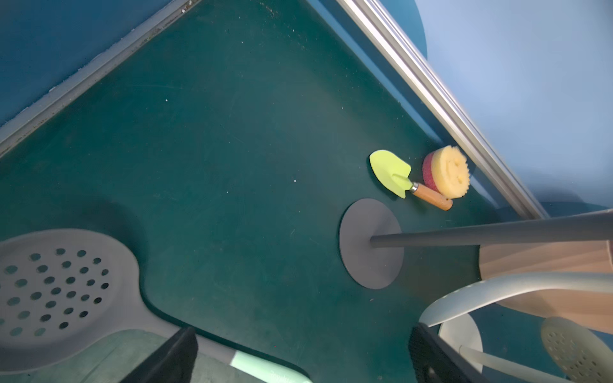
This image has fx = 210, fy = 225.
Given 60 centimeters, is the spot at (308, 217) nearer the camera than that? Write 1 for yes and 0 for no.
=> 1
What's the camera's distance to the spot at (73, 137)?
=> Depth: 21.3 centimeters.
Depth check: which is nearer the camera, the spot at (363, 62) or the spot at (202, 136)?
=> the spot at (202, 136)
